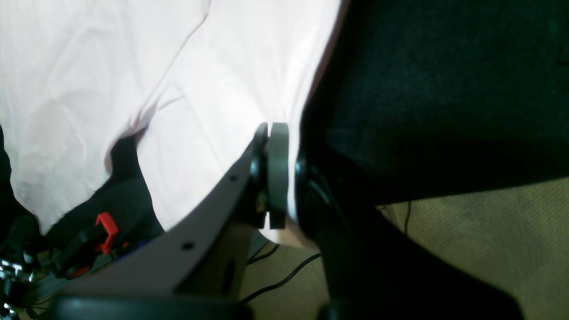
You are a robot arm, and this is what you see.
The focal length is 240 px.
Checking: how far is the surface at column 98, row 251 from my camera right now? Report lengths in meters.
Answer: About 0.270 m
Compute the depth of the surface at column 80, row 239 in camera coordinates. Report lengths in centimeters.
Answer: About 24.9 cm
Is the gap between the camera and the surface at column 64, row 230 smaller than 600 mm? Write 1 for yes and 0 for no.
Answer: 1
